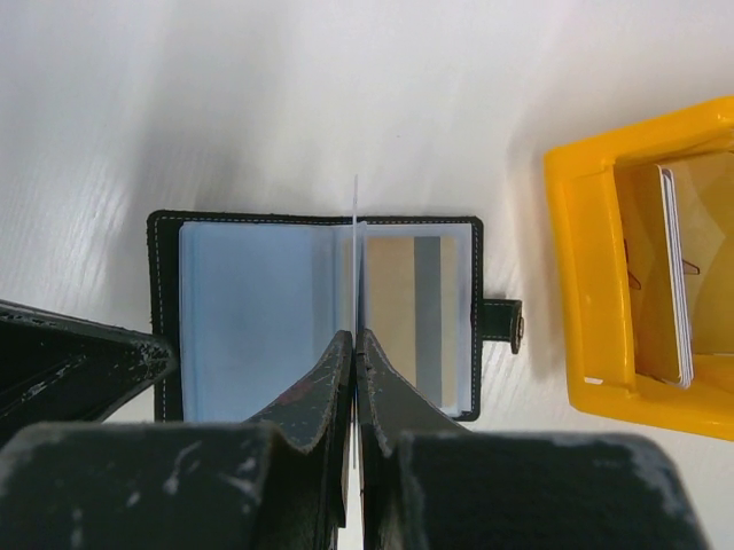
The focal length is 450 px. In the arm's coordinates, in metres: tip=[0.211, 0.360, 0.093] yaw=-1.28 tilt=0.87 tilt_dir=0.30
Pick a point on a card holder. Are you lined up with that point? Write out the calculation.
Card holder: pixel (227, 251)
Where the gripper would land, going straight down: (358, 319)
Gap right in the image ~ -0.057 m
Gap up in the image ~ 0.032 m
Image right, in the arm's axes = (cos(yaw), sin(yaw)) = (cos(-1.28), sin(-1.28)) = (0.287, -0.958)
Image up, in the arm's axes = (-sin(yaw), cos(yaw)) = (0.958, 0.287)
Move = gap right * image right + gap up * image up = -0.057 * (0.287, -0.958) + 0.032 * (0.958, 0.287) = (0.014, 0.064) m
Target = tip + move = (0.211, 0.360) + (0.014, 0.064) = (0.225, 0.424) m
Distance to move = sqrt(0.014**2 + 0.064**2) = 0.066 m
Lined up (within 0.02 m)? 0.066 >= 0.02, so no
